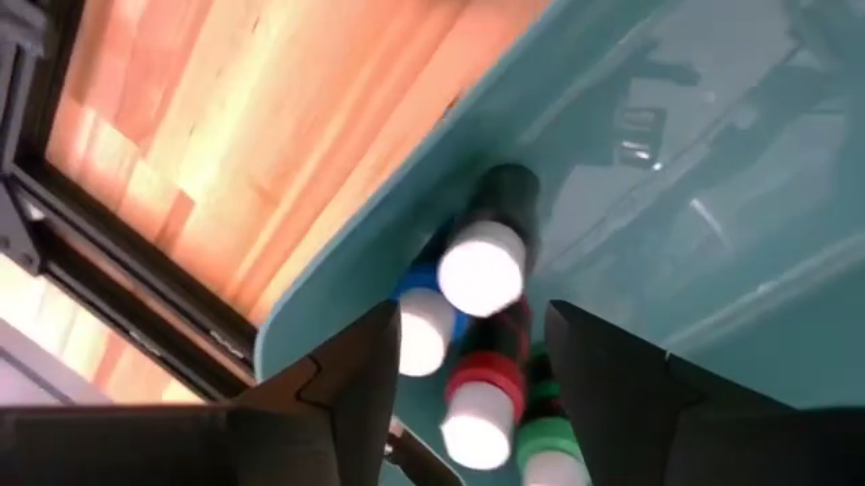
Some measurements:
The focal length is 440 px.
1. If an object sitting exactly at the photo's centre swapped places with the teal bin at (673, 107), which way would that object move, left or right?
right
2. Relative to the teal bin at (673, 107), is the camera's pointing error a rightward one?
no
